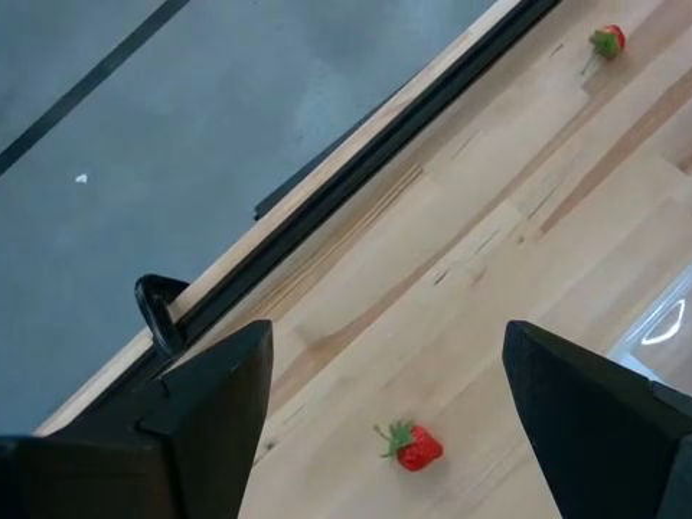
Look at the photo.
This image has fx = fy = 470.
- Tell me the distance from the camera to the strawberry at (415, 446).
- 1.1 ft
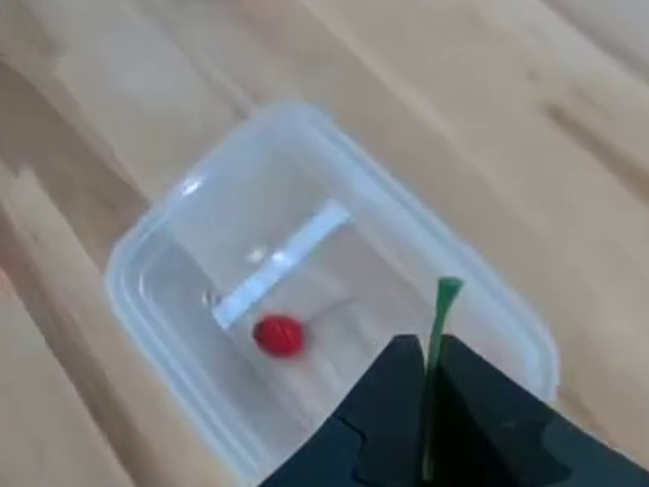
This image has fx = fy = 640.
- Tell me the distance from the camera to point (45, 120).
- 1.3 ft
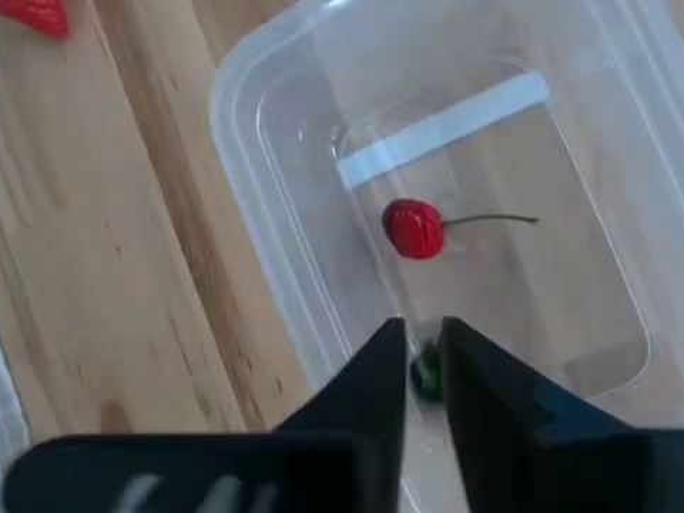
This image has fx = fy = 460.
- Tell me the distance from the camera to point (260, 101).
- 0.5 ft
